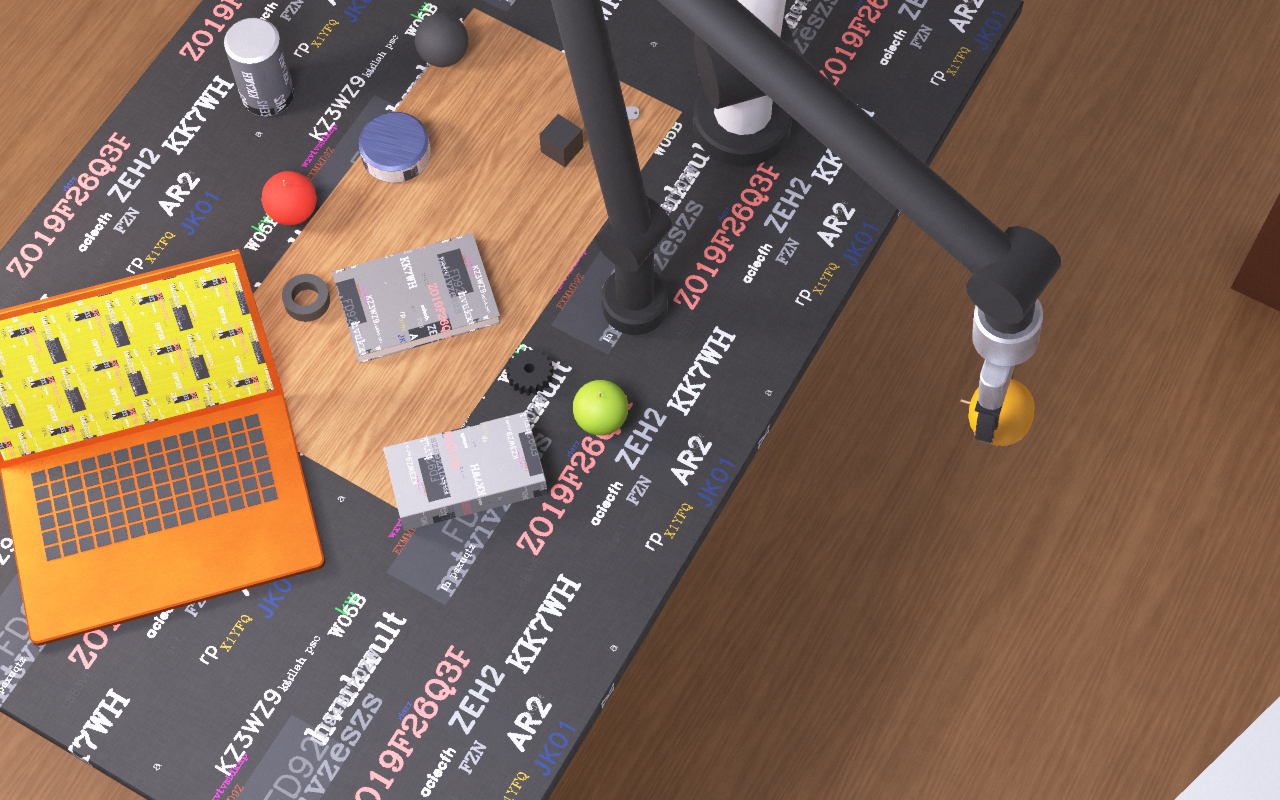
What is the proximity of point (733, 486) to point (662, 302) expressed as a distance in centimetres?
23.3

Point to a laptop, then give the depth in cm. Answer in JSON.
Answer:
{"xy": [147, 449], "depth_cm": 238.2}

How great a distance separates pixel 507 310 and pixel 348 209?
24.1cm

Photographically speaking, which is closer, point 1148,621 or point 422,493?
point 422,493

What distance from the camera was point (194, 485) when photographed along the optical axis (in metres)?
2.362

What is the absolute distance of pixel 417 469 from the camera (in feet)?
7.674

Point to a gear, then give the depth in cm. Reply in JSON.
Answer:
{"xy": [532, 378], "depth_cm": 241.2}

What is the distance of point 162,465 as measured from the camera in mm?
2373

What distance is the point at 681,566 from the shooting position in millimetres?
2330

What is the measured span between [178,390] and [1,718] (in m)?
0.938

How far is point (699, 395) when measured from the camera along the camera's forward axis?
7.942ft

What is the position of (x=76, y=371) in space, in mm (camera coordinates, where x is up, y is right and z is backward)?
(32, -627, -2321)

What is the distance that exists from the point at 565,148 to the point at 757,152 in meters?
0.232

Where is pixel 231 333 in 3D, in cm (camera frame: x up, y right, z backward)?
(7.5, -45.9, -234.3)

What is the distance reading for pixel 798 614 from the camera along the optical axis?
3.124 m

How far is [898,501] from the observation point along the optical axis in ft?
10.506

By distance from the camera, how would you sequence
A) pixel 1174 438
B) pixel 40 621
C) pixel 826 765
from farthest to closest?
pixel 1174 438, pixel 826 765, pixel 40 621

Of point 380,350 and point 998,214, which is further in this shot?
point 998,214

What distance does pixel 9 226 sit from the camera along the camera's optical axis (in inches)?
134.76
